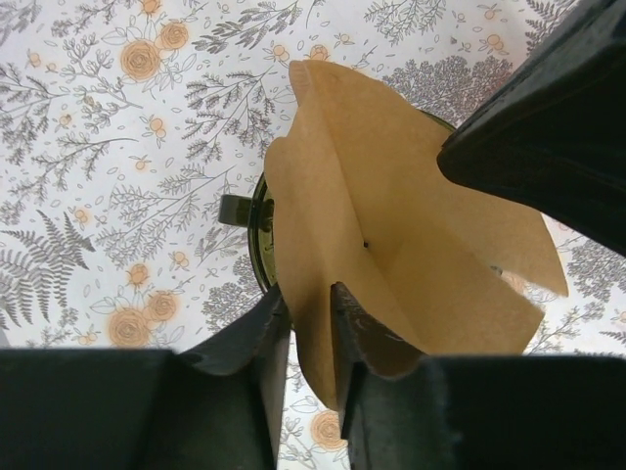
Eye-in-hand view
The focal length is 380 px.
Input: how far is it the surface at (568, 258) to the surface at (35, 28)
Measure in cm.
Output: 56.3 cm.
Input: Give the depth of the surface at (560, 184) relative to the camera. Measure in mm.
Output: 94 mm.
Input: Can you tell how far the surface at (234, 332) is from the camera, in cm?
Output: 9.3 cm.
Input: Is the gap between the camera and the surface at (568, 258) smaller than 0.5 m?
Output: Yes.
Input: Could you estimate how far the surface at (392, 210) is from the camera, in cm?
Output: 16.1 cm.
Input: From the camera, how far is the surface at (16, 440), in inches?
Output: 1.2 in.
